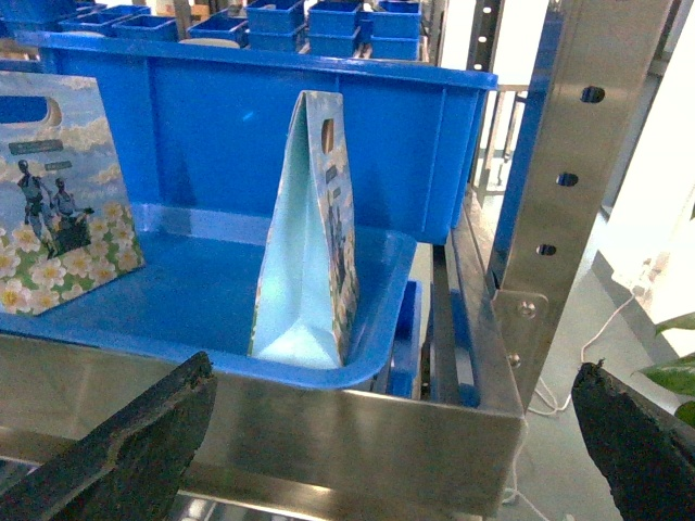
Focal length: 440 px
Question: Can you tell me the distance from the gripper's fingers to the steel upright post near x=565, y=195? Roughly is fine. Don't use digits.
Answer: twenty-two centimetres

